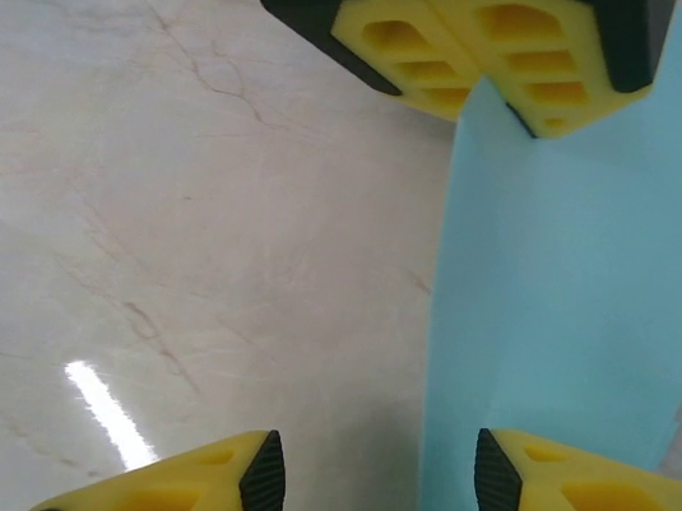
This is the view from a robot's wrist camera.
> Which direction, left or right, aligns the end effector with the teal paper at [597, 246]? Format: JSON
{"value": "right"}
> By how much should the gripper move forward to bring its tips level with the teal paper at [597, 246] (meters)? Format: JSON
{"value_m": 0.056}
